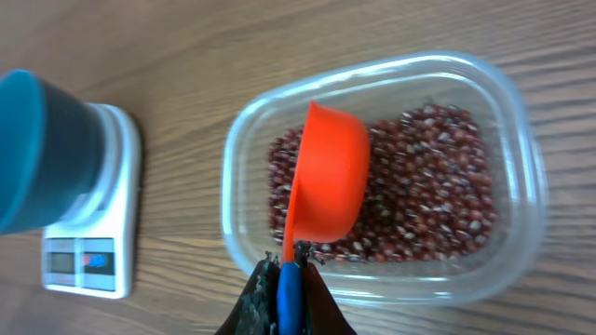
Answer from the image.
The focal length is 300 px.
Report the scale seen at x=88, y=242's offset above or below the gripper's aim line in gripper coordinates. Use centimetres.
down 15 cm
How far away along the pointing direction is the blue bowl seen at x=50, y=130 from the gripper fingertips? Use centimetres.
18 cm
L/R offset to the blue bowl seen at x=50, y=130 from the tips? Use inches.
left 9 in
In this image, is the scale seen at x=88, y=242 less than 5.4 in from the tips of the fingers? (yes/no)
no
